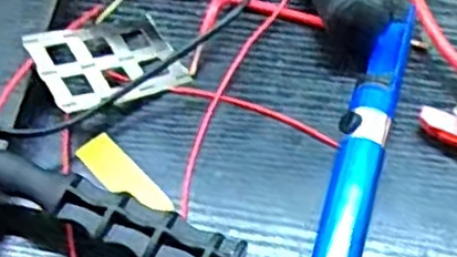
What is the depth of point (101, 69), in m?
0.361
